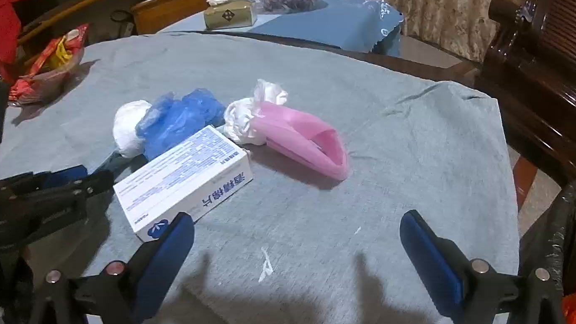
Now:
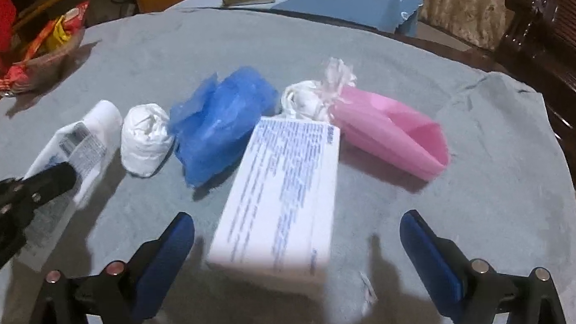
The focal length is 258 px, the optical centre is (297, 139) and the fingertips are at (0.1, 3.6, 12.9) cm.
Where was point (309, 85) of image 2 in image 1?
[246, 101]
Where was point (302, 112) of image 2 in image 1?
[235, 123]
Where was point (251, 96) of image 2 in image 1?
[198, 109]
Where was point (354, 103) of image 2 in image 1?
[266, 116]
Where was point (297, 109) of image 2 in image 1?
[233, 121]
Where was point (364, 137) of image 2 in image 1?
[277, 144]
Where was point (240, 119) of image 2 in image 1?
[188, 125]
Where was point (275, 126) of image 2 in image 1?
[208, 134]
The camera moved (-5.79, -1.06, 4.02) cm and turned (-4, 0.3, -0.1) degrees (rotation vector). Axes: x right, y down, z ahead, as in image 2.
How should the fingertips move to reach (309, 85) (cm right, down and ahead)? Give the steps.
Match in image 1: (246, 101)
Lens distortion: small
With the camera's turn undone = (246, 101) rotated by (4, -0.3, 0.1) degrees = (244, 82)
Shift in x = 244 - 309 = -65 px
Pixels from centre = 244 - 297 = -53 px
Depth = (focal length * move right - pixels from centre * move ahead) / shift = (258 * (-5.79) - (-53) * 4.02) / (-65) = (-1493.82 - (-213.06)) / (-65) = -1280.76 / (-65) = 19.7 cm
Right of the camera ≈ 0.9 cm
Down from the camera ≈ -4.3 cm
Offset = (right, down, depth) - fingertips = (0.9, -4.3, 19.7) - (0.1, 3.6, 12.9) = (0.8, -7.9, 6.8) cm
Between the fingers? no
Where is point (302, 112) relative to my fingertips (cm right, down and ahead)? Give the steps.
Match in image 1: (235, 123)
Lens distortion: small
With the camera's turn undone = (235, 123) rotated by (4, -0.3, 0.1) degrees = (233, 105)
Shift in x = 233 - 302 = -69 px
Pixels from centre = 233 - 297 = -64 px
Depth = (focal length * move right - pixels from centre * move ahead) / shift = (258 * (-5.79) - (-64) * 4.02) / (-69) = (-1493.82 - (-257.28)) / (-69) = -1236.54 / (-69) = 17.9 cm
Right of the camera = (x - centre x) * depth / focal length = (302 - 297) * 17.9 / 258 = 0.3 cm
Down from the camera = (y - centre y) * depth / focal length = (112 - 139) * 17.9 / 258 = -1.9 cm
Offset = (right, down, depth) - fingertips = (0.3, -1.9, 17.9) - (0.1, 3.6, 12.9) = (0.2, -5.5, 5.0) cm
Between the fingers? no
